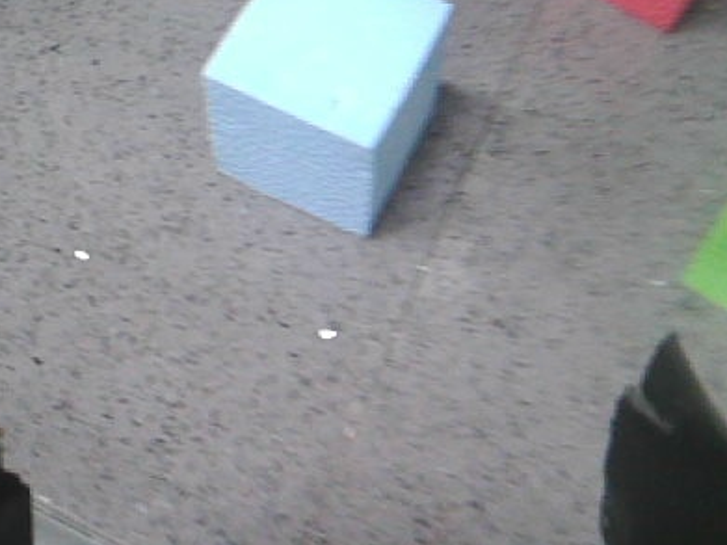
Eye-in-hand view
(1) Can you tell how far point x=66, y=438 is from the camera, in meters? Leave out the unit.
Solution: 0.285
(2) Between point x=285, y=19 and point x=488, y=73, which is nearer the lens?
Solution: point x=285, y=19
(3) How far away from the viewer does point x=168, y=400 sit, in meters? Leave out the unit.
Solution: 0.292
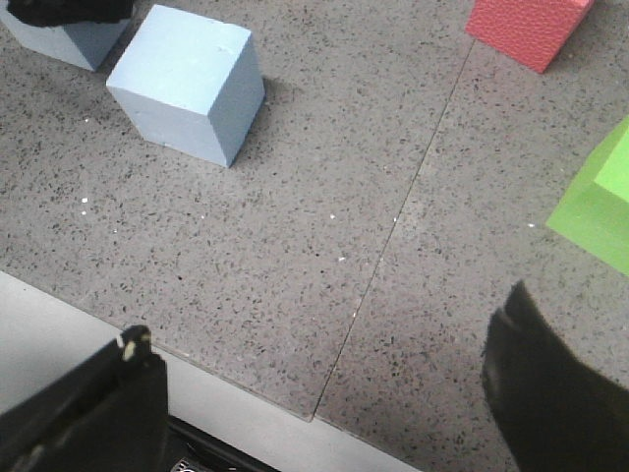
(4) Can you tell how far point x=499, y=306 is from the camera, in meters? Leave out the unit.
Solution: 0.271
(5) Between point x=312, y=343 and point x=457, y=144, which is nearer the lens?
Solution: point x=312, y=343
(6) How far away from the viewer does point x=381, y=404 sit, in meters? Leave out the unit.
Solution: 0.255
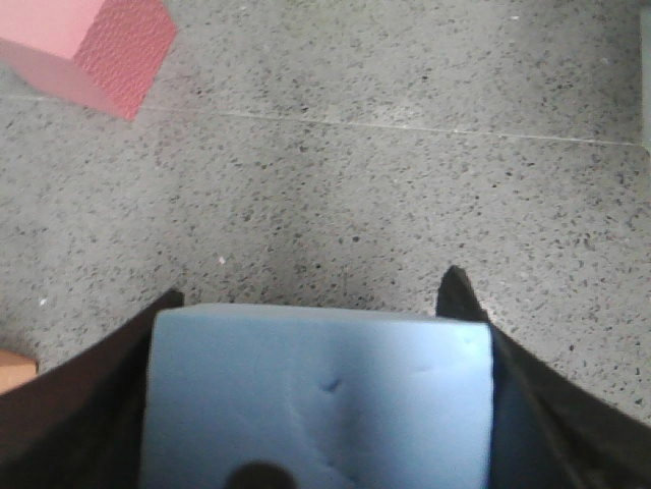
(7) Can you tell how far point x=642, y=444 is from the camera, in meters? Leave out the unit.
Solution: 0.065
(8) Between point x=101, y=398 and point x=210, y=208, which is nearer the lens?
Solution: point x=101, y=398
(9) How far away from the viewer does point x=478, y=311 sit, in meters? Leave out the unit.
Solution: 0.106
